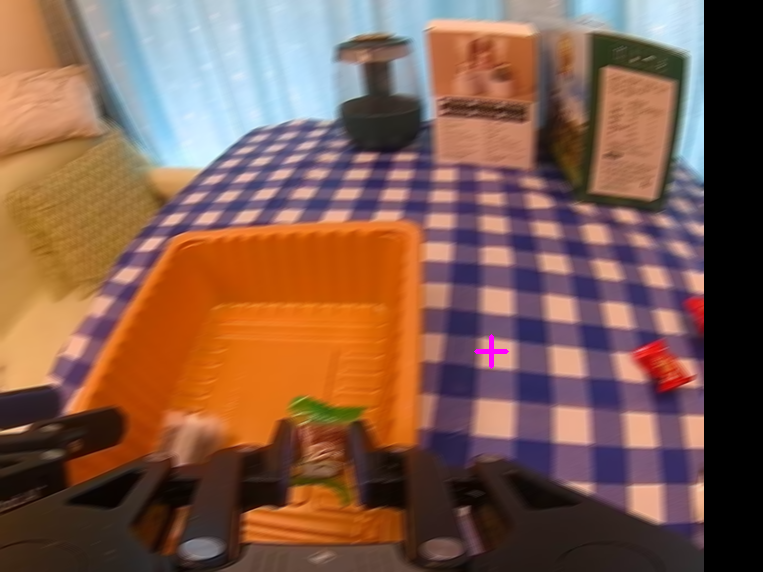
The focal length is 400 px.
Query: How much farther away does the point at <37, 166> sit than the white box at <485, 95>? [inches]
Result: 18.8
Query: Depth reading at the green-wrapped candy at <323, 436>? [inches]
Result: 5.0
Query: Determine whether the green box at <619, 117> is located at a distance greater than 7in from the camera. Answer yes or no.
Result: Yes
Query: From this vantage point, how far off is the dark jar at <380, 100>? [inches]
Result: 21.4
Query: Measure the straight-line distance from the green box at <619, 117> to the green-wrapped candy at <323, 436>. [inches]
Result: 17.1
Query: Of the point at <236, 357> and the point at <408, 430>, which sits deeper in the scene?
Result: point at <236, 357>
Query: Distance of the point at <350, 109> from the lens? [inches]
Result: 21.8
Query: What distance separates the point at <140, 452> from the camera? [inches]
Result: 9.7
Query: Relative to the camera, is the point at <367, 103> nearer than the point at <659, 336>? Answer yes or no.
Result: No
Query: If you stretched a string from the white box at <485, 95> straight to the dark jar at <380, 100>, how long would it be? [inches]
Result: 6.1
